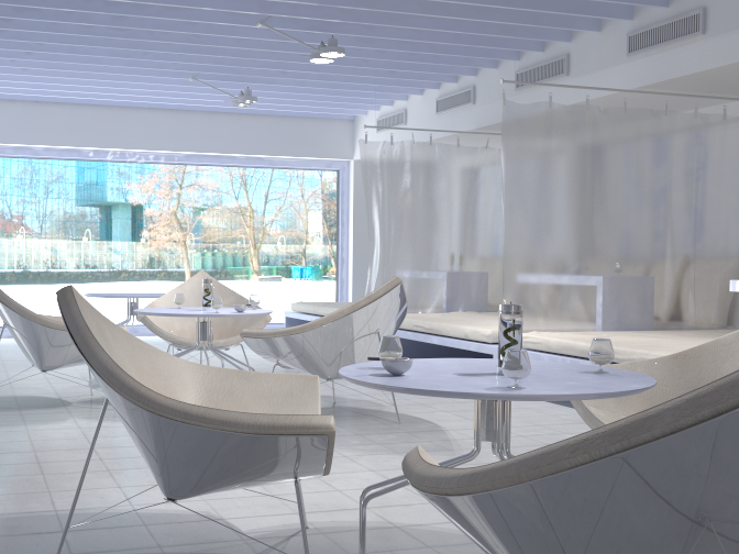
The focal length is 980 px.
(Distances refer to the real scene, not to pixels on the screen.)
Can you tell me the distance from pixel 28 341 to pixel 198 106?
577 centimetres

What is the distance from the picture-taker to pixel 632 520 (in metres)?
1.41

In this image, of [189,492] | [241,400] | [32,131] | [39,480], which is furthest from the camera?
[32,131]

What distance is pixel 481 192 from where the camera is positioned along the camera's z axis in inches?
343

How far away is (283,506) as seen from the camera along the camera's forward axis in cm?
327

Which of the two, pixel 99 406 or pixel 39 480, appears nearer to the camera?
pixel 39 480

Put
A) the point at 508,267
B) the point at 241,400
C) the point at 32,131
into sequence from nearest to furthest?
1. the point at 241,400
2. the point at 508,267
3. the point at 32,131

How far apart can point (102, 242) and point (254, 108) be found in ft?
9.49

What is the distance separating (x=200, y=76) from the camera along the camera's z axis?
8726mm

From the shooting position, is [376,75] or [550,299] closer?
[550,299]

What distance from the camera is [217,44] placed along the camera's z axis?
7.36 meters

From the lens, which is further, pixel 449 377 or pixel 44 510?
pixel 44 510

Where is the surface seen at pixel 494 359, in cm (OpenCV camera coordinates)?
(38, 25, 300)

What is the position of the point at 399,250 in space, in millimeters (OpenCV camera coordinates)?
(255, -229, 8407)

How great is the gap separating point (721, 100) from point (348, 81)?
3240mm

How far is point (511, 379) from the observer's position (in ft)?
8.20

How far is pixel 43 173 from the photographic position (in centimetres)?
1158

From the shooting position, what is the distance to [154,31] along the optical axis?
282 inches

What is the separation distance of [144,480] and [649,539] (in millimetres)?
2525

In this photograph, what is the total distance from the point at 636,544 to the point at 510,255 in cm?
491

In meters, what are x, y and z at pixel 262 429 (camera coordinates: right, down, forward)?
(-0.25, 0.35, 2.22)

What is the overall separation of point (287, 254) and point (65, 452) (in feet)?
28.8

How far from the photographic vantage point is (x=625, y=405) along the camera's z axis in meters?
3.36
